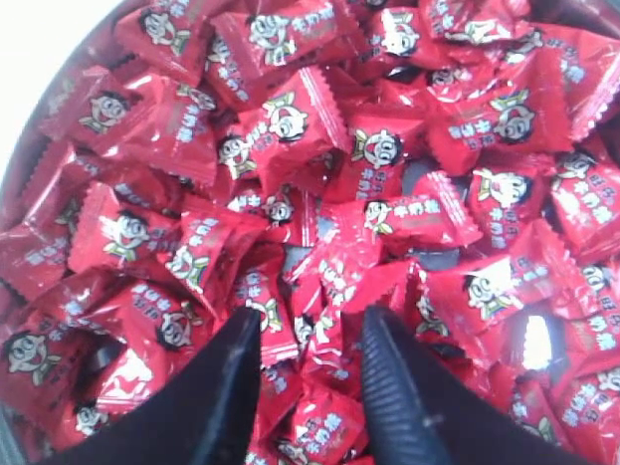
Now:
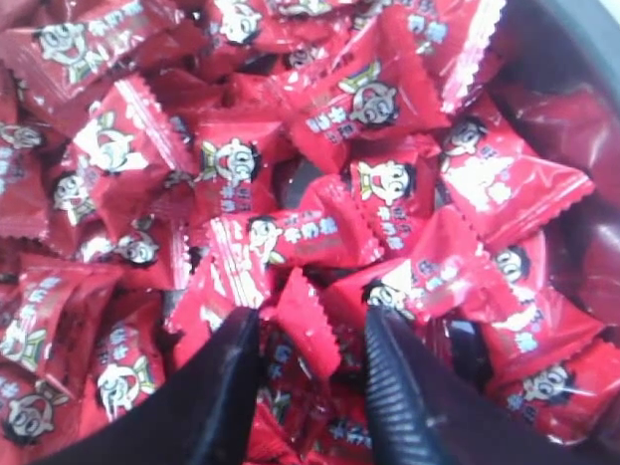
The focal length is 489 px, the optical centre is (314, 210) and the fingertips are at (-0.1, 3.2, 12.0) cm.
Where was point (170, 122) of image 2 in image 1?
[338, 109]
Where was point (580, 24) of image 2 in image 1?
out of view
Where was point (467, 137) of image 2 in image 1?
[578, 165]
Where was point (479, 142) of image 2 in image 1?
[589, 171]
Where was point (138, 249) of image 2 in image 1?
[279, 208]
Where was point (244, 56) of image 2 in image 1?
[394, 66]
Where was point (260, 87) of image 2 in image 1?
[410, 93]
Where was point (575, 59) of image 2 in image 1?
out of view
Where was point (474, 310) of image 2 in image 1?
[559, 306]
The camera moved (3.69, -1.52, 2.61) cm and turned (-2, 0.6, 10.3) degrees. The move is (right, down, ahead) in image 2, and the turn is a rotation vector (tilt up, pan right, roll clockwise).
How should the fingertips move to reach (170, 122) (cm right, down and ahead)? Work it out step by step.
In image 1: (338, 109)
Lens distortion: small
Corrected for the turn = (338, 109) rotated by (2, -0.6, -10.3) degrees = (313, 89)
Disparity in x = 313 - 170 = 143 px
Pixels from centre = 313 - 314 = -1 px
Depth = (focal length * move right - pixels from centre * move ahead) / disparity = (489 * 3.69 - (-1) * 2.61) / 143 = (1804.41 - (-2.61)) / 143 = 1807.02 / 143 = 12.6 cm
Right of the camera = (x - centre x) * depth / focal length = (170 - 314) * 12.6 / 489 = -3.7 cm
Down from the camera = (y - centre y) * depth / focal length = (122 - 210) * 12.6 / 489 = -2.3 cm
From the fingertips = (right, down, depth) - fingertips = (-3.7, -2.3, 12.6) - (-0.1, 3.2, 12.0) = (-3.6, -5.5, 0.6) cm
Would closing now pinch that exact spot? no
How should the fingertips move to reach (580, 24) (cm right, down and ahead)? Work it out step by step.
In image 1: out of view, so can't triangulate
Depth by eye: about 10.4 cm
Right of the camera = (x - centre x) * depth / focal length = (580 - 314) * 10.4 / 489 = 5.7 cm
Down from the camera = (y - centre y) * depth / focal length = (24 - 210) * 10.4 / 489 = -4.0 cm
From the fingertips = (right, down, depth) - fingertips = (5.7, -4.0, 10.4) - (-0.1, 3.2, 12.0) = (5.8, -7.2, -1.6) cm
Would closing now pinch that exact spot? no
